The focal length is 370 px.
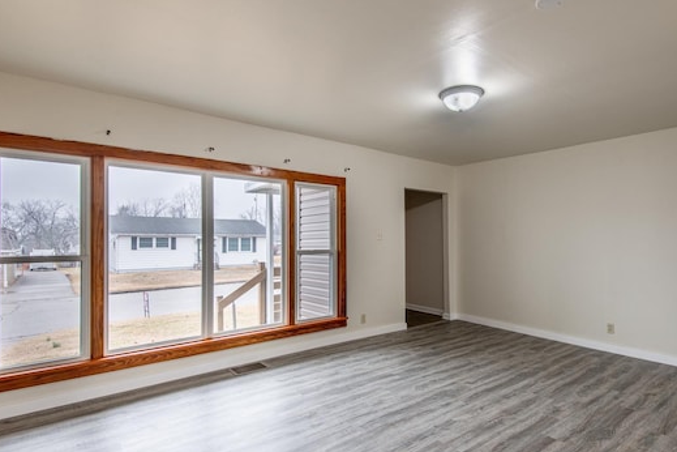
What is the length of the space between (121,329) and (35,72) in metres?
2.22

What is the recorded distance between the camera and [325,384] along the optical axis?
11.4 feet

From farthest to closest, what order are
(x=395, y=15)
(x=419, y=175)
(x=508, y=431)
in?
1. (x=419, y=175)
2. (x=508, y=431)
3. (x=395, y=15)

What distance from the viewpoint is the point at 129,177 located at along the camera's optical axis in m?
3.70

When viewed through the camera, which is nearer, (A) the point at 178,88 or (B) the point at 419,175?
(A) the point at 178,88

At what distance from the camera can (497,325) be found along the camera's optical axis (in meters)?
5.58

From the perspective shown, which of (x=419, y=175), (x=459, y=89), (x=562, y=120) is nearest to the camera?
(x=459, y=89)

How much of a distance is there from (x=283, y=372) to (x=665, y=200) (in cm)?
459

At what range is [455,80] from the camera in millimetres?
2963

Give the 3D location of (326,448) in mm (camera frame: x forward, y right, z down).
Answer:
(2428, -68, 1459)

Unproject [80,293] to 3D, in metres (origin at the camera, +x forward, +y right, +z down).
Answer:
(3.40, -2.21, 0.58)

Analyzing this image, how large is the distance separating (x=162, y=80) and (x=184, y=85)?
17 centimetres

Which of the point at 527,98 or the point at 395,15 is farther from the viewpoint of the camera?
the point at 527,98

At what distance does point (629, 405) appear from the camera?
2872mm

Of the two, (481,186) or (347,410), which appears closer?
(347,410)

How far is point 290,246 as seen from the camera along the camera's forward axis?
456cm

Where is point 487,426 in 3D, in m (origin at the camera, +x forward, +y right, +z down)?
(2.63, 1.10, 1.47)

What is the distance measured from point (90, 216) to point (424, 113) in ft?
10.5

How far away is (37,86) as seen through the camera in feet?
10.7

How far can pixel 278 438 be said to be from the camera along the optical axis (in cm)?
258

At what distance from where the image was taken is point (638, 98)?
316 centimetres

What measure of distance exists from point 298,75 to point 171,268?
228 cm

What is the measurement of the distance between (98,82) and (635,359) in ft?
19.8
